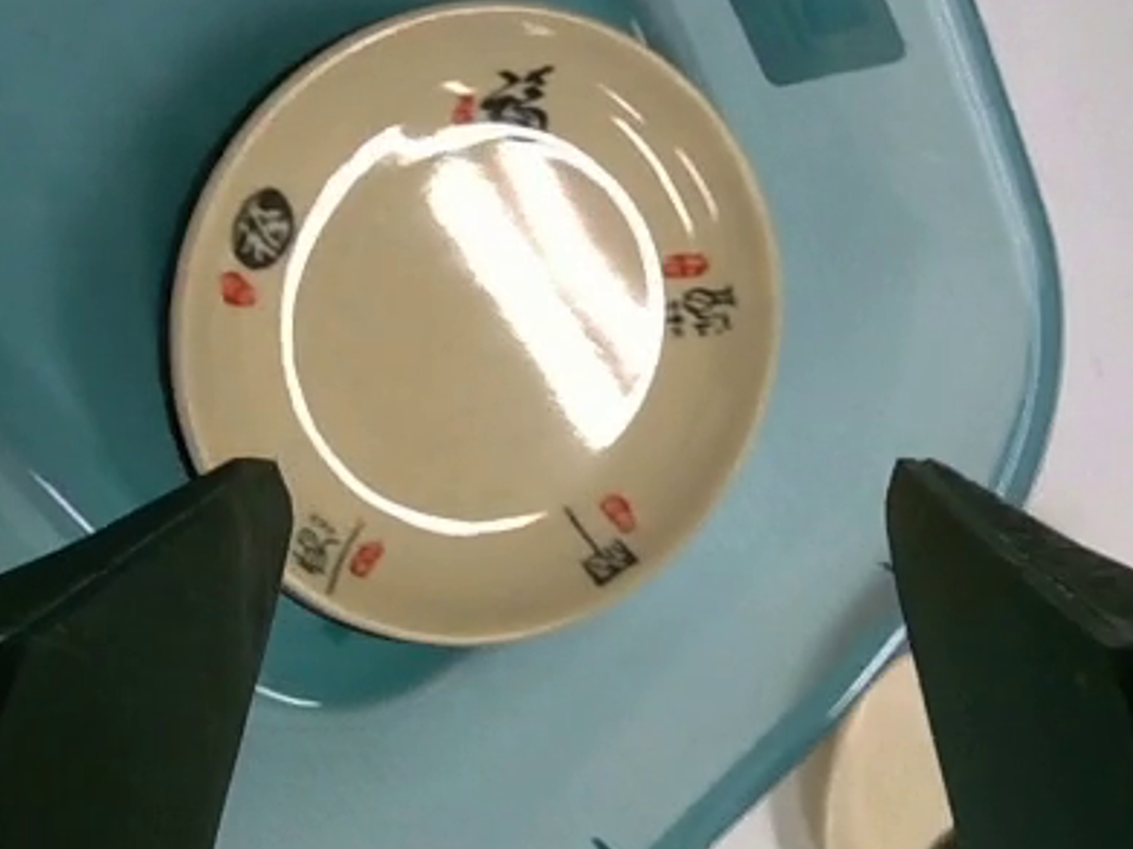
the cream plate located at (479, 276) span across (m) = 0.152
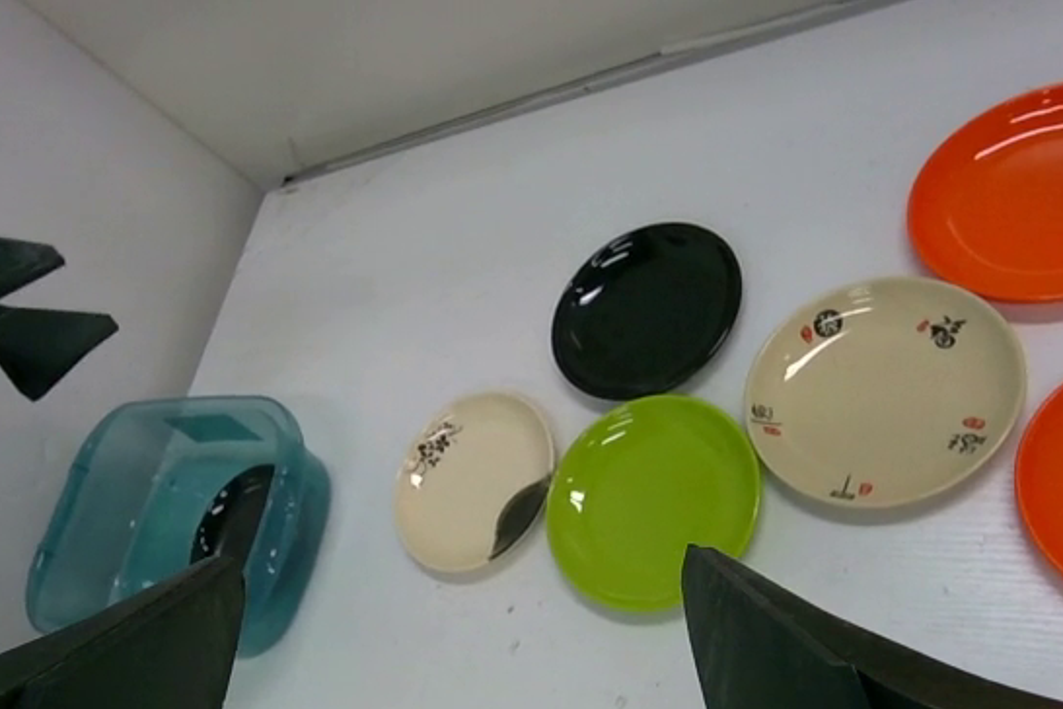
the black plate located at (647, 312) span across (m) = 0.147
